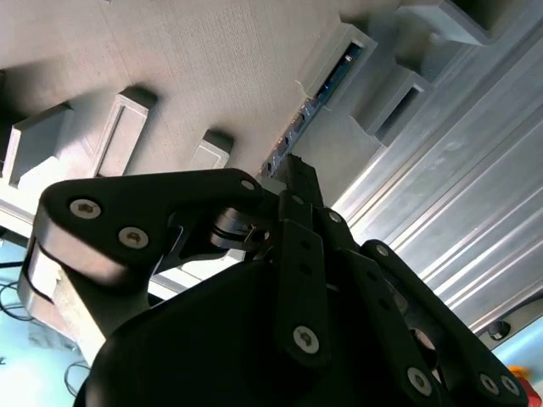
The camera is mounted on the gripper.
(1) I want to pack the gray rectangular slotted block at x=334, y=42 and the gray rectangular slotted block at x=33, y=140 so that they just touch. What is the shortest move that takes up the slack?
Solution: roughly 12.3 cm
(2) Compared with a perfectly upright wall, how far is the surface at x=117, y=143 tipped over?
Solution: roughly 87°
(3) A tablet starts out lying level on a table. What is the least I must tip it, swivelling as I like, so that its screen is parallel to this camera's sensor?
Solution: roughly 31°
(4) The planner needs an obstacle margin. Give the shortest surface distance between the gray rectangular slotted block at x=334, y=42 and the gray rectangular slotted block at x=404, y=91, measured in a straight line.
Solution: roughly 2.0 cm
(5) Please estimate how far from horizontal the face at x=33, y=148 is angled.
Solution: roughly 87°
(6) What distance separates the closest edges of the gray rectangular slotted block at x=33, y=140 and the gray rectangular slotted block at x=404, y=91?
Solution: roughly 15.2 cm
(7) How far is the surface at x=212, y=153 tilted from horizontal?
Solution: roughly 8°
